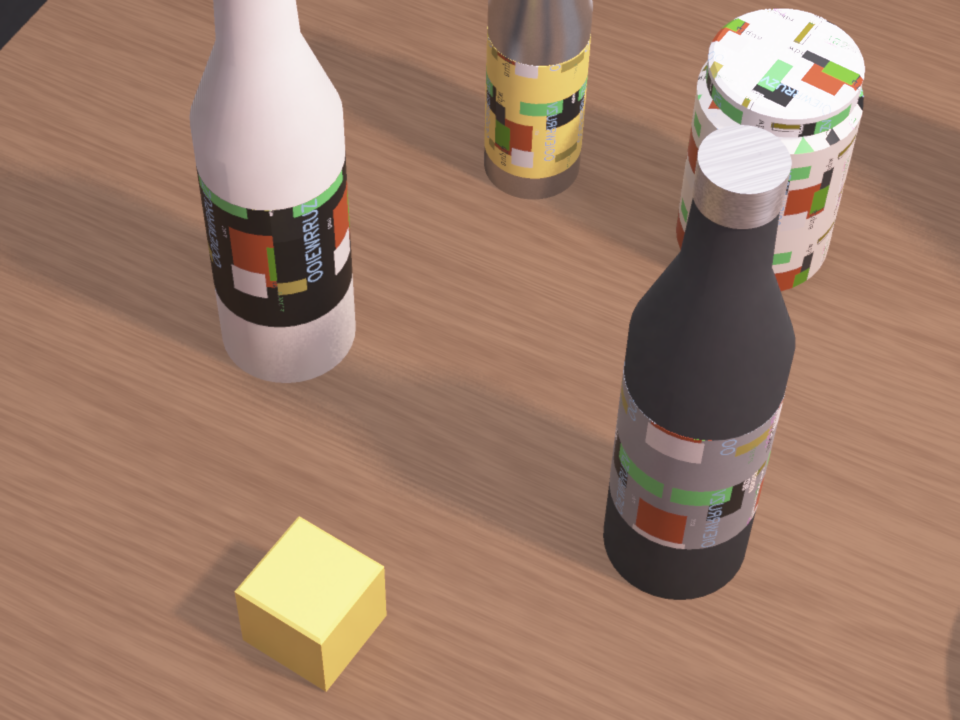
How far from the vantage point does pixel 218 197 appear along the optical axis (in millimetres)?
755

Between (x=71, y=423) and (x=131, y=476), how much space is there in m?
0.040

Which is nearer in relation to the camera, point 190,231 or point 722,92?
point 722,92

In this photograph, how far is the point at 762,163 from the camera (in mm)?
612

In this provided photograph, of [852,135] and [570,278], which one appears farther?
[570,278]

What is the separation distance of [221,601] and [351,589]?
0.071 meters

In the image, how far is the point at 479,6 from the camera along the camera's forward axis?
0.989 metres

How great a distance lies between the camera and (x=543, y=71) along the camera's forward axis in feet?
2.763

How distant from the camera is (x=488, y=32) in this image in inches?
33.43

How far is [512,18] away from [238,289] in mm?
167

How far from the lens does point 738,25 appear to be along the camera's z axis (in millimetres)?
813

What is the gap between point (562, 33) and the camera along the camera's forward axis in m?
0.828

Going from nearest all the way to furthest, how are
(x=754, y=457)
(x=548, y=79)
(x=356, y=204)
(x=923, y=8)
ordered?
(x=754, y=457)
(x=548, y=79)
(x=356, y=204)
(x=923, y=8)

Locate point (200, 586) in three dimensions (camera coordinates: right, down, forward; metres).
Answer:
(-0.114, 0.093, 0.781)

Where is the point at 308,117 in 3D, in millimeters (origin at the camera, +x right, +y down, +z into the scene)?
(-65, -92, 729)

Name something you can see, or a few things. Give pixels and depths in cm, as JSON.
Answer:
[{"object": "jar", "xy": [794, 102], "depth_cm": 78.6}, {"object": "bottle", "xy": [704, 380], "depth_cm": 66.5}]

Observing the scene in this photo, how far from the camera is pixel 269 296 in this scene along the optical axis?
0.794m

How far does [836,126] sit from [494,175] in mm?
180
